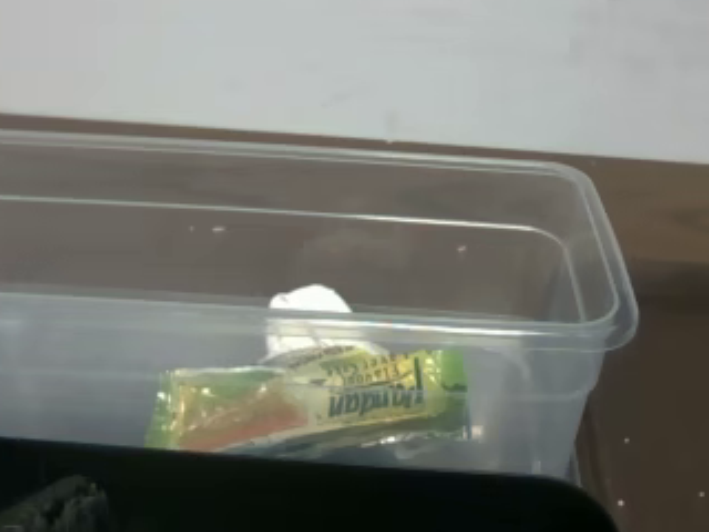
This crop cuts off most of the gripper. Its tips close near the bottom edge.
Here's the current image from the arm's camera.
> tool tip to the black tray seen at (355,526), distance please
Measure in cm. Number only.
18.9
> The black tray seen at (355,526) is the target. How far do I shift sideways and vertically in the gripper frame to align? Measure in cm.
left 2.9 / down 13.7
